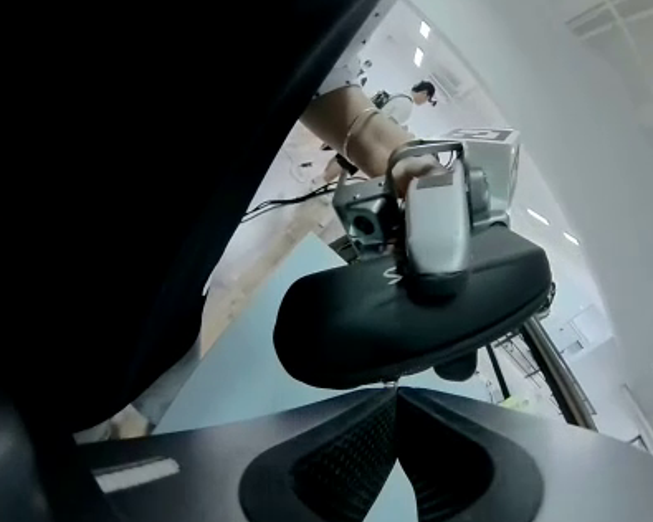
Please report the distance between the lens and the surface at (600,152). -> 1705 millimetres.
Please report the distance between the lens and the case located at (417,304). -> 96 millimetres.
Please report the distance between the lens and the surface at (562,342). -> 3807 millimetres.
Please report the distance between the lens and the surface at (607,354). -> 3029 millimetres.
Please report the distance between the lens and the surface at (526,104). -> 2040 millimetres.
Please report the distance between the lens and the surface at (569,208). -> 2414 millimetres.
